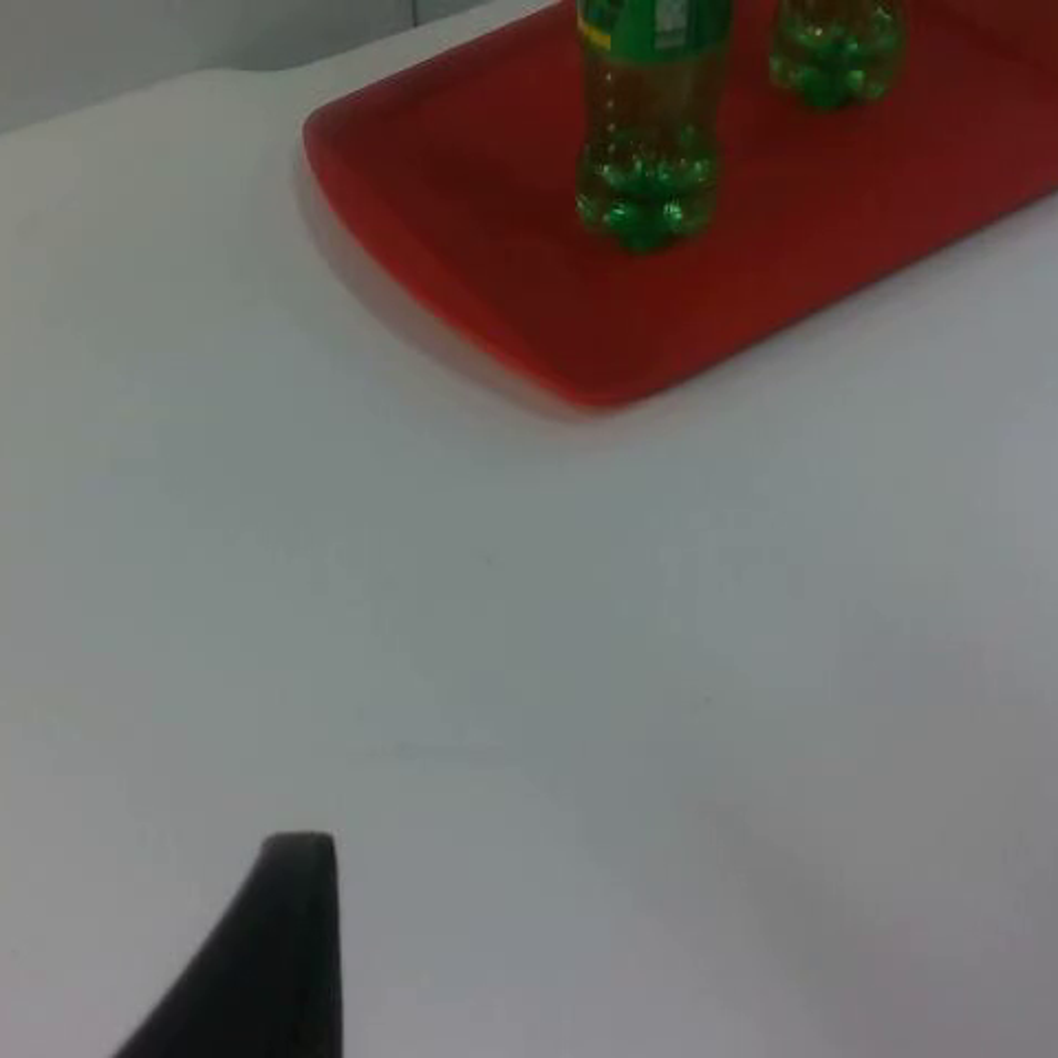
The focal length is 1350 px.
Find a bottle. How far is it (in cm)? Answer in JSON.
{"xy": [655, 54], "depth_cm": 52.5}
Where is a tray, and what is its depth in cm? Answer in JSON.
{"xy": [444, 164], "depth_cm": 66.0}
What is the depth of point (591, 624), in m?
0.48
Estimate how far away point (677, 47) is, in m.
0.52
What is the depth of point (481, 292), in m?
0.58
